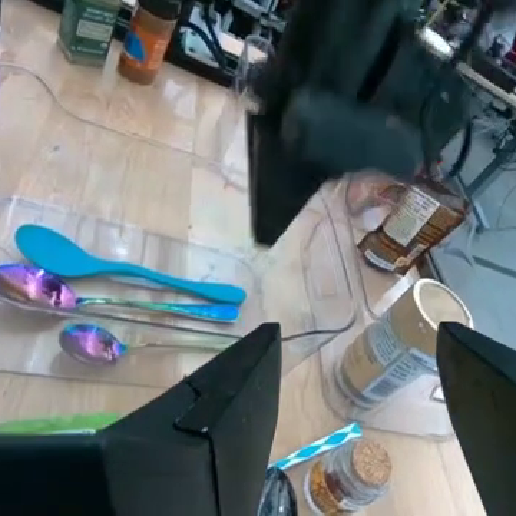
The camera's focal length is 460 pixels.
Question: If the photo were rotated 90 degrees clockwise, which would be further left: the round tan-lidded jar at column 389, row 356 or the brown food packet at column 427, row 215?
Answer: The round tan-lidded jar

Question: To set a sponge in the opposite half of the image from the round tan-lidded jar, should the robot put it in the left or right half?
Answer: Left

